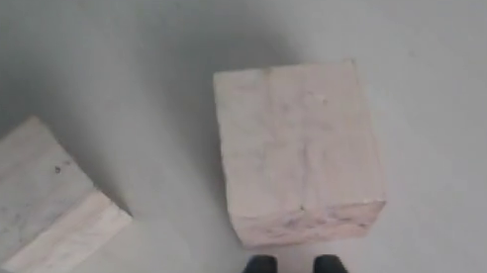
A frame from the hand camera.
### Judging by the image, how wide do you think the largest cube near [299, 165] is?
approximately 7.5 centimeters

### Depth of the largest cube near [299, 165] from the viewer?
approximately 23.0 centimeters

